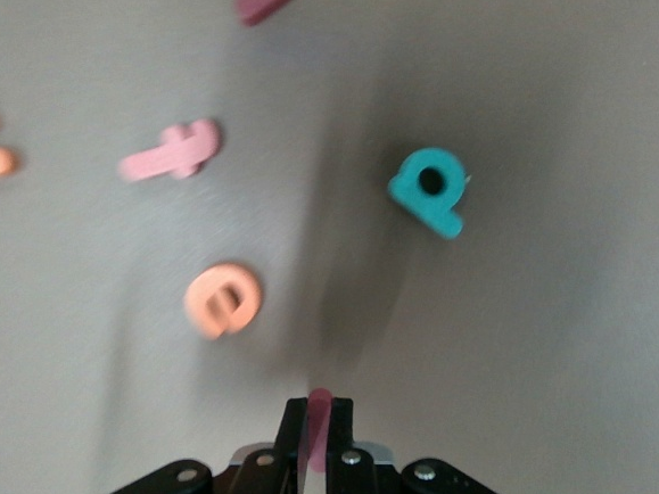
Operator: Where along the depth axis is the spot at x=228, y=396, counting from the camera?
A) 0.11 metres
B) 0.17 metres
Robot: B)
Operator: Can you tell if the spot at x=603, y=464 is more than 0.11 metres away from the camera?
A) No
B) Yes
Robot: B)
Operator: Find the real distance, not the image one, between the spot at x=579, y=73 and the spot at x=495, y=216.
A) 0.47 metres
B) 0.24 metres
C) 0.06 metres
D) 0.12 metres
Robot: C)
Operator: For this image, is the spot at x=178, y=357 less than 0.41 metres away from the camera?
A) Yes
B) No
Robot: A)
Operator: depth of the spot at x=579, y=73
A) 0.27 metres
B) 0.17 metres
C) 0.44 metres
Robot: B)
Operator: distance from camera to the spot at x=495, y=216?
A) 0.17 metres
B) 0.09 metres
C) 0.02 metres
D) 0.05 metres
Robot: A)
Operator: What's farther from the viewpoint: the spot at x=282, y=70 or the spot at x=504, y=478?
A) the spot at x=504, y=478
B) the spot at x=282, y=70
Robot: A)
